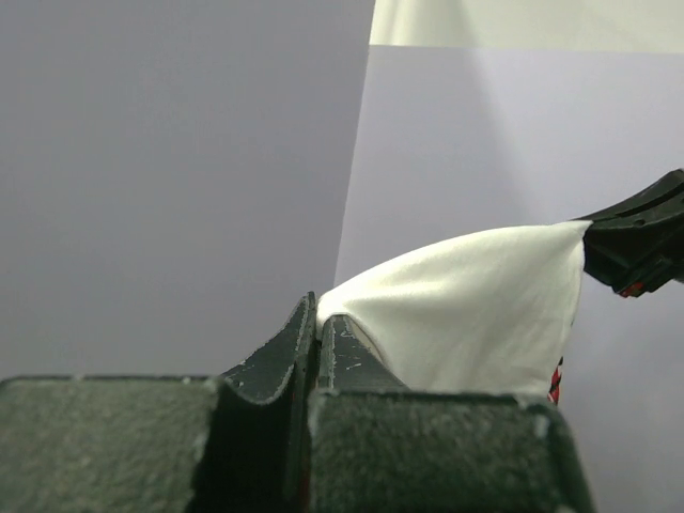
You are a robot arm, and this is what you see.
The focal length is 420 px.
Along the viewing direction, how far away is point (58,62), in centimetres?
Roughly 56.6 centimetres.
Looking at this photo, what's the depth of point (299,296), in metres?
The depth is 1.057 metres.
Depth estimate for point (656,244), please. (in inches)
13.5 inches or so.
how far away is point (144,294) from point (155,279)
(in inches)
~1.3 inches
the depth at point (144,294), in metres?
Point (144,294) sits about 0.750 metres away.
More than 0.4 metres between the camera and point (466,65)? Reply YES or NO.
YES
